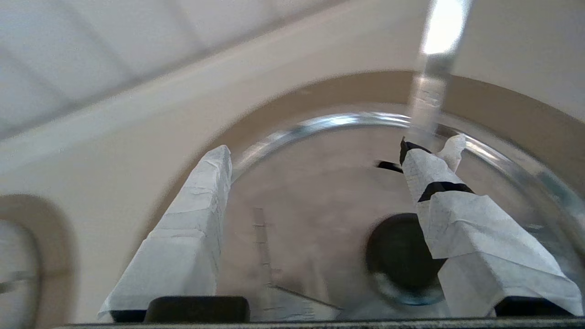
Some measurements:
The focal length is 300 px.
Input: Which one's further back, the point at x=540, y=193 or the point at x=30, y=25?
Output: point at x=30, y=25
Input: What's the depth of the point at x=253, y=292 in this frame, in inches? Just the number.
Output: 7.0
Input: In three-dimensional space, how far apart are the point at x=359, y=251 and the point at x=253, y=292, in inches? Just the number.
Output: 2.7
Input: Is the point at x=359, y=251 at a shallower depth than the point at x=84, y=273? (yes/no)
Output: Yes.
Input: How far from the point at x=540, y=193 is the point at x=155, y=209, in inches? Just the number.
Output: 10.1
